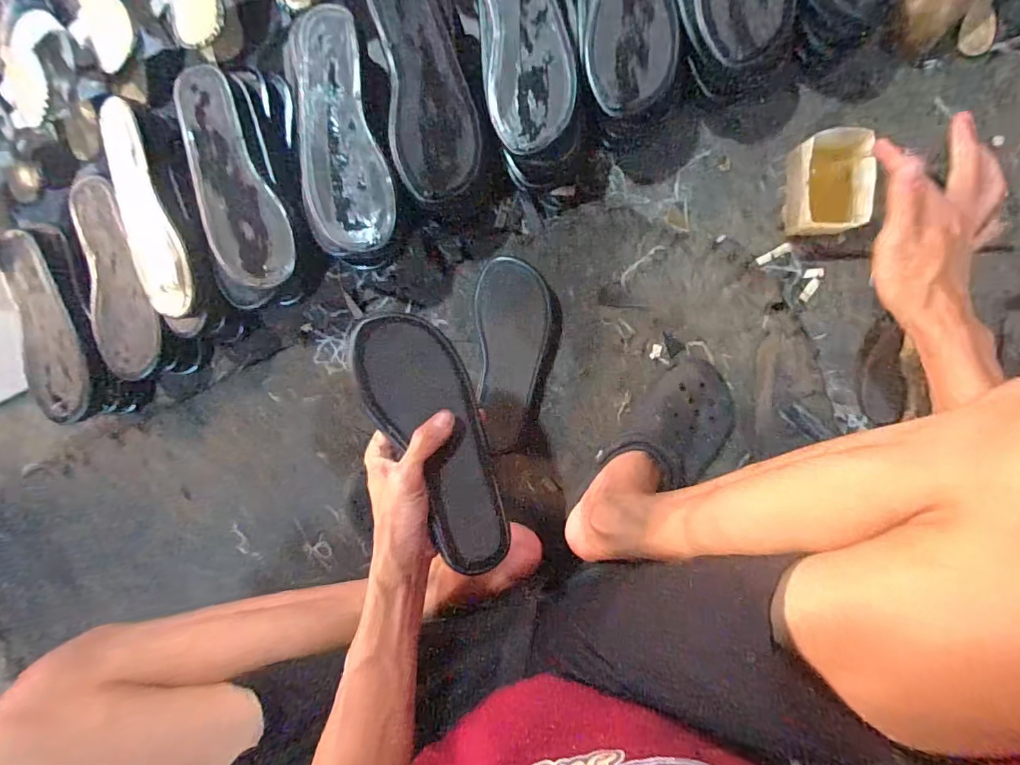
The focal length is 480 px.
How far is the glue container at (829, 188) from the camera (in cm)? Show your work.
Edges: (829, 128), (829, 235)
Real size ~ 11.9 cm
Size in the image = 235 - 128 = 107 px
Depth = focal length * real size / size in the image = 480 * 11.9 / 107 = 53.4 cm
